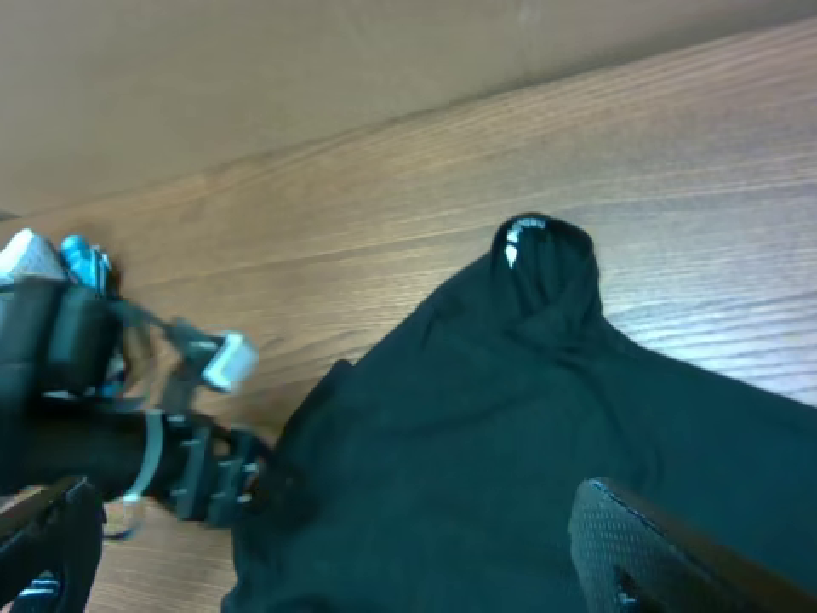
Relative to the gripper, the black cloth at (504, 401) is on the right.
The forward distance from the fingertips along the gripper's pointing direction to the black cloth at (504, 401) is 32 cm.
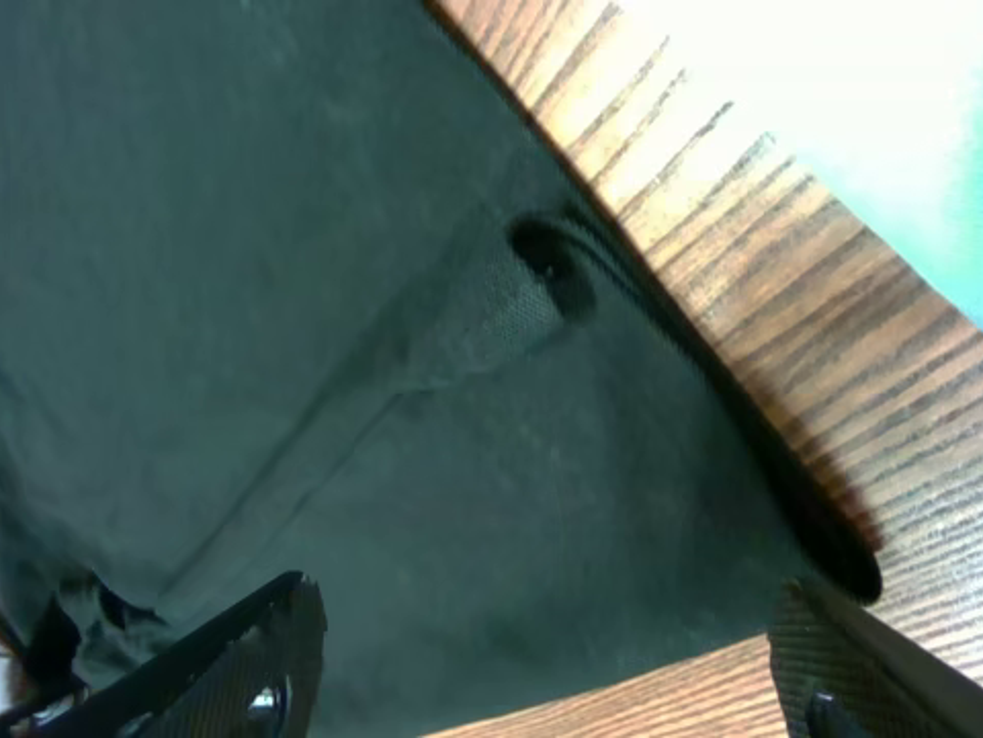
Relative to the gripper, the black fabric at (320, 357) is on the left.
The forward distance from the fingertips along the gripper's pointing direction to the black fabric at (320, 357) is 12 cm.
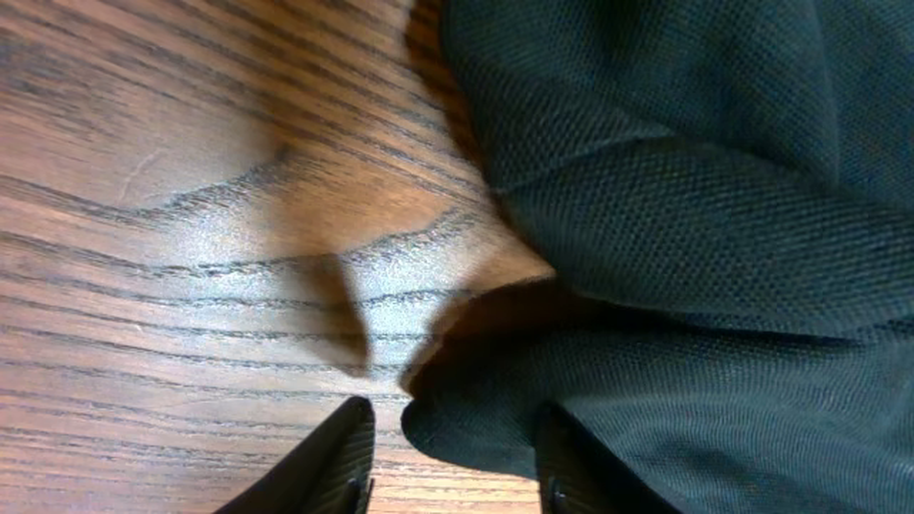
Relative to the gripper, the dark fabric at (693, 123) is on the right.
